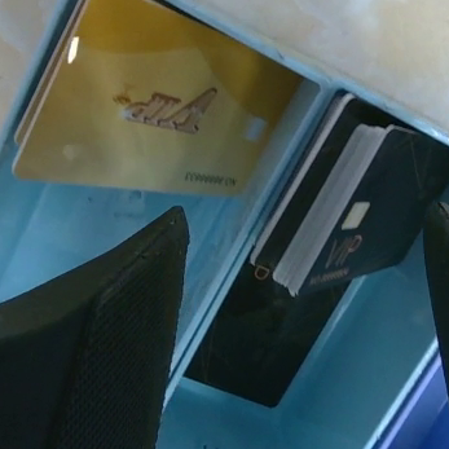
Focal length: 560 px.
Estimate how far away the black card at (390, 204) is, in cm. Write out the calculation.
Actual size ≈ 5.3 cm
Edges: (348, 280), (429, 137)
Apparent size = sqrt((429 - 348)^2 + (280 - 137)^2) = 164 px
Distance from the camera = focal length * actual size / apparent size = 560 * 5.3 / 164 = 18.1 cm
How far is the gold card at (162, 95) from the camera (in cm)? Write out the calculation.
Actual size ≈ 5.3 cm
Edges: (116, 186), (200, 23)
Apparent size = sqrt((200 - 116)^2 + (186 - 23)^2) = 183 px
Distance from the camera = focal length * actual size / apparent size = 560 * 5.3 / 183 = 16.2 cm
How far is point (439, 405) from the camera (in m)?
0.279
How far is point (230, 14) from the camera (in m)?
0.219
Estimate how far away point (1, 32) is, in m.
0.210
